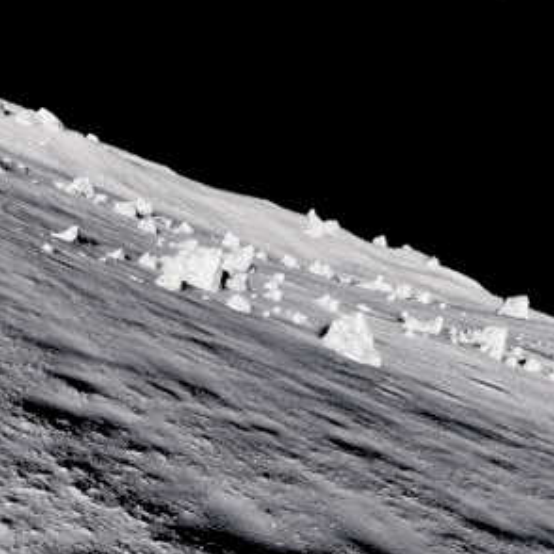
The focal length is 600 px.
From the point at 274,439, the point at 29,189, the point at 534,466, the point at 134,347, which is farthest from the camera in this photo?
the point at 29,189

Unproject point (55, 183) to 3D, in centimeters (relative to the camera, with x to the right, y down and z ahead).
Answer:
(-1385, -557, 3953)

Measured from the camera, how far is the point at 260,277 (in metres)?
30.4

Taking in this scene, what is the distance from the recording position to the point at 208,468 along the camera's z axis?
5.55 metres

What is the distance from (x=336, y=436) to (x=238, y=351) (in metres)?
3.78

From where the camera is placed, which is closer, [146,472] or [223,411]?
[146,472]

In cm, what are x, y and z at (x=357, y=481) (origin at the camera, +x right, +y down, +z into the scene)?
(94, 241, 677)

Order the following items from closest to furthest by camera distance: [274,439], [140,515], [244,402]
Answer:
[140,515]
[274,439]
[244,402]

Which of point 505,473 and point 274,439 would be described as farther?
point 505,473

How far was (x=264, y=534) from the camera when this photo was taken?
4.65m

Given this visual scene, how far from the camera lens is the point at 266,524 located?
4.83 metres

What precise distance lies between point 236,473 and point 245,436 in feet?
3.98

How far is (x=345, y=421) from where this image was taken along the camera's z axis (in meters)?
9.43

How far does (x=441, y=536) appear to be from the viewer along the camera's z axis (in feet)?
19.9

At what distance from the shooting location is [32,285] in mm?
10489

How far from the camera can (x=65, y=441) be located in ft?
16.4

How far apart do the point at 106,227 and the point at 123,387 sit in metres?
21.0

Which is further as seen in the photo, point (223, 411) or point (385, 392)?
point (385, 392)

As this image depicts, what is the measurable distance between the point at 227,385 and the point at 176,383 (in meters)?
1.10

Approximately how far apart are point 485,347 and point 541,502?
21007mm

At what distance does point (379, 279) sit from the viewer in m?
48.6

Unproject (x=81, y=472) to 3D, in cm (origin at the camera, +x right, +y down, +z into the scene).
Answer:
(-151, 153, 458)

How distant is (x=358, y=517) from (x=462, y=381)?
49.6ft
